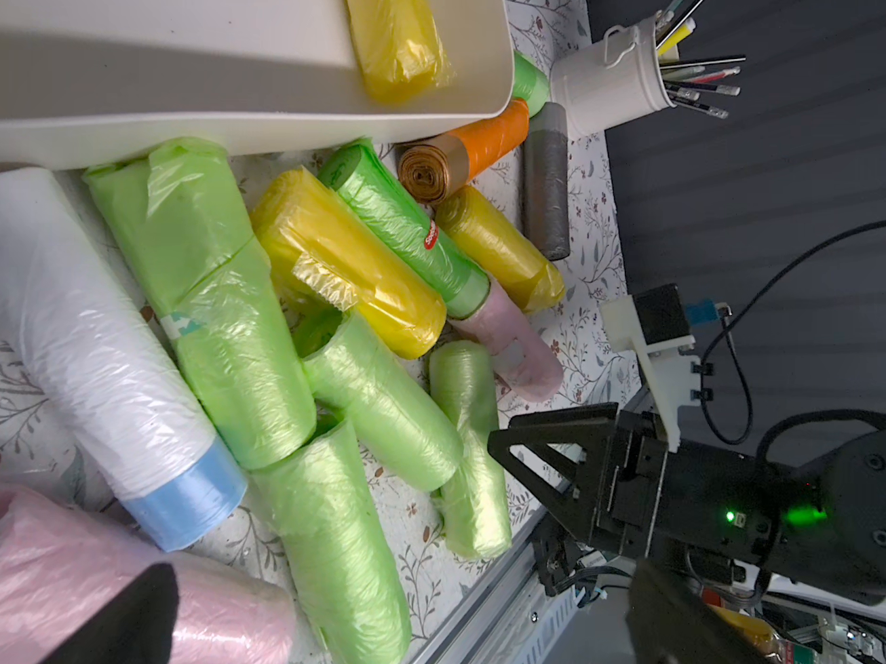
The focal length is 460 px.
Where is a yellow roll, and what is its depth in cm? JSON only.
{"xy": [334, 262], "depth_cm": 24.3}
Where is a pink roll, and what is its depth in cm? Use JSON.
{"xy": [528, 367], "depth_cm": 38.5}
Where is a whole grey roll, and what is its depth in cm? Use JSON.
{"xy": [546, 226], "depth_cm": 44.7}
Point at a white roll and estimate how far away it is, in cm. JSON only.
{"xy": [8, 234], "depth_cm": 15.0}
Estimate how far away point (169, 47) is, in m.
0.228
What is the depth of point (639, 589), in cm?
9.1
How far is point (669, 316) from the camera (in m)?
0.264
